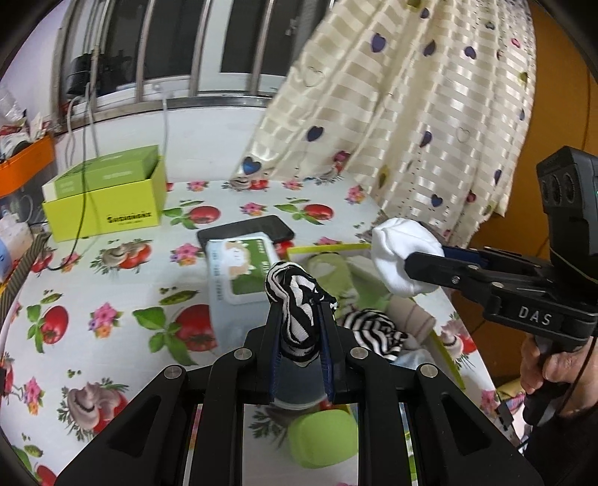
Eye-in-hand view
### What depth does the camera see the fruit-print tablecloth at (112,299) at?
23.9 centimeters

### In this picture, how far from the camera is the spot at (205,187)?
51.8 centimeters

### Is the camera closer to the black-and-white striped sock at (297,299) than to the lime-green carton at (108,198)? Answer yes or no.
yes

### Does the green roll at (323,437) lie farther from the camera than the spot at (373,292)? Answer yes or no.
no

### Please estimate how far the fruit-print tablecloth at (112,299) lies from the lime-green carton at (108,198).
18.5 centimeters

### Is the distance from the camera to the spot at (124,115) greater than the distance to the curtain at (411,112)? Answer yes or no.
no

